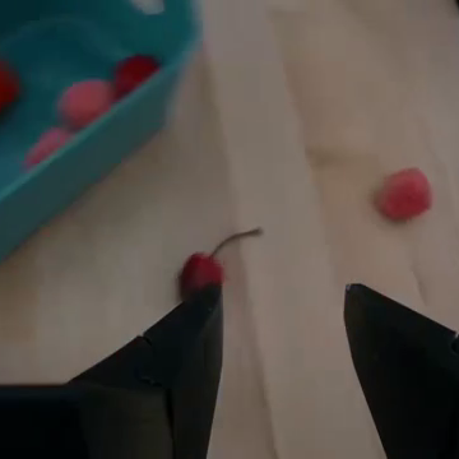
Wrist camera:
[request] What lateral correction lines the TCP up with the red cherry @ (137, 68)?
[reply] Left 6.4 centimetres
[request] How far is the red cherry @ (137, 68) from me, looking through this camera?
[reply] 19.9 centimetres
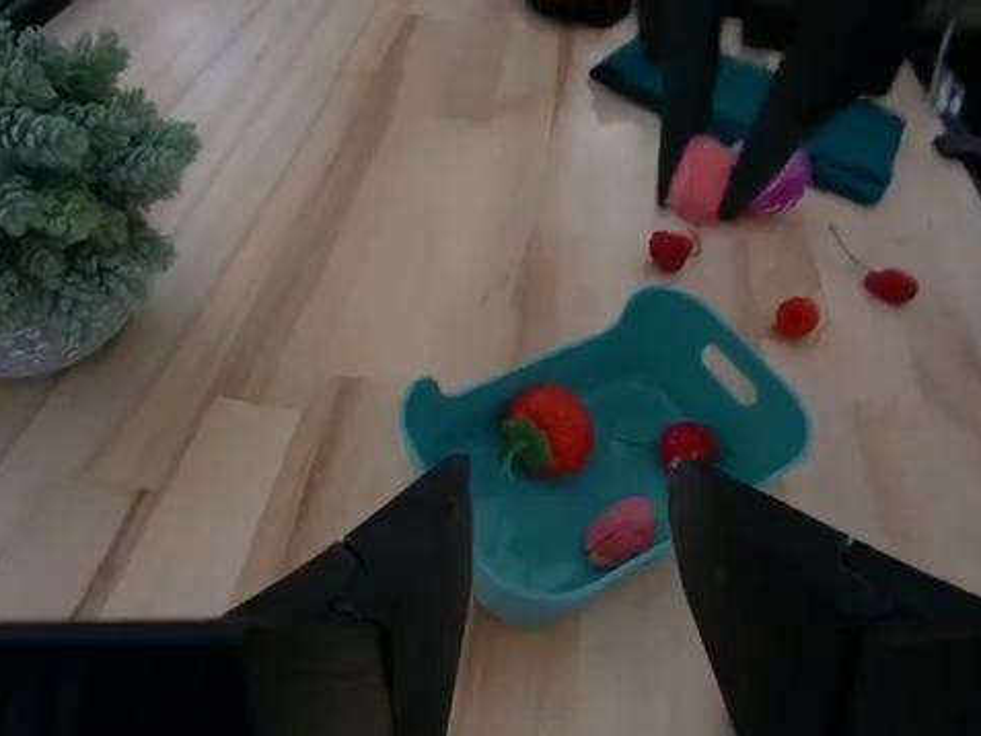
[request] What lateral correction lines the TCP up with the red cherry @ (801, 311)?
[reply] Right 15.3 centimetres
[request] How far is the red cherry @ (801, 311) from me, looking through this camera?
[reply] 37.5 centimetres
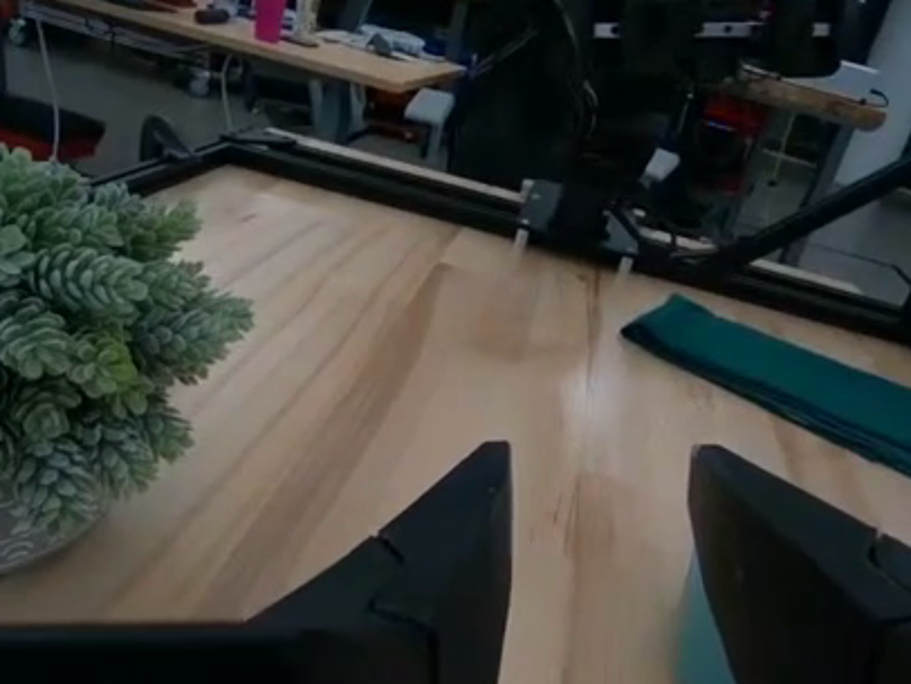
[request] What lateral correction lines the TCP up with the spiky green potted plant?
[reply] Left 15.5 centimetres
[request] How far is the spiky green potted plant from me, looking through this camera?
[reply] 20.2 centimetres
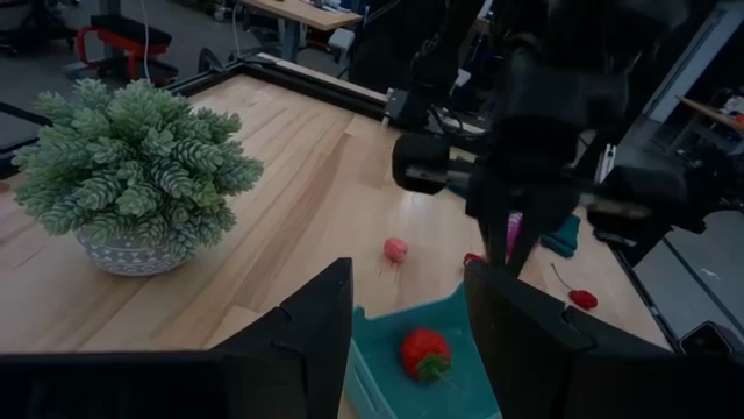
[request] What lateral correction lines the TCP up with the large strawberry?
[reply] Right 2.8 centimetres
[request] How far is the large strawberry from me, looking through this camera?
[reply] 29.2 centimetres
